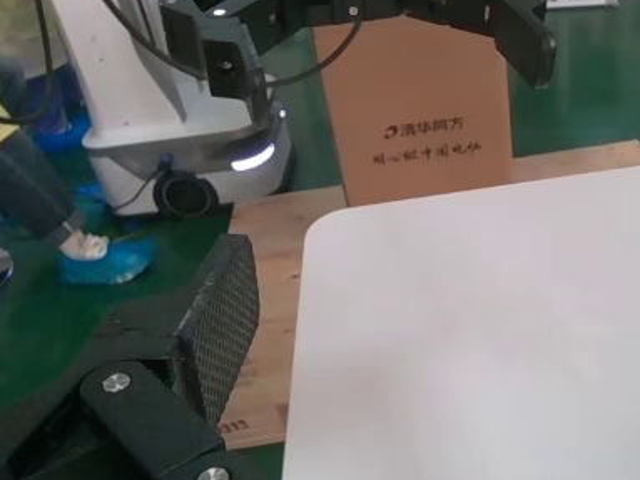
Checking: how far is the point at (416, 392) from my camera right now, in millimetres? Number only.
585
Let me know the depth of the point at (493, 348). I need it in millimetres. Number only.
610
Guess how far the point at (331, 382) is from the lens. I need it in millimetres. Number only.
609
